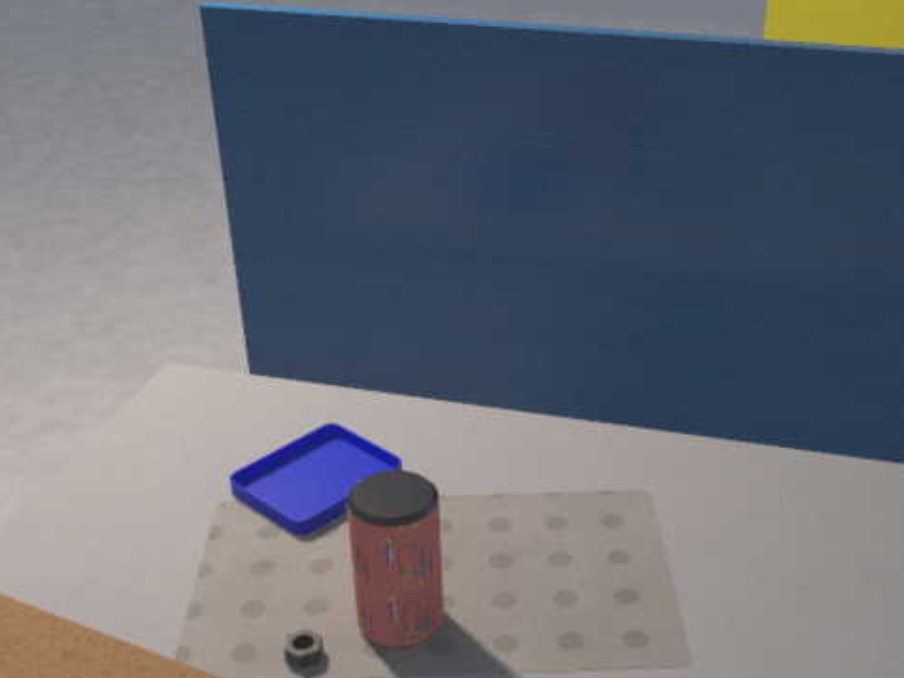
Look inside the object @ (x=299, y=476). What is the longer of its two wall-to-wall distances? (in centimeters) About 12.1 centimeters
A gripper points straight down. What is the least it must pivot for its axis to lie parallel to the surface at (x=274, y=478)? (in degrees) About 89°
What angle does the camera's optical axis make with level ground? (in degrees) About 29°
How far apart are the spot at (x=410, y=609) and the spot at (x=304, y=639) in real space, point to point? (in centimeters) About 8.6 centimeters
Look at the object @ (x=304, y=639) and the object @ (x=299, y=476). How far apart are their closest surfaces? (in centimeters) About 13.1 centimeters
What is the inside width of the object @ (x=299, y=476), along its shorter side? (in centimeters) About 10.0 centimeters
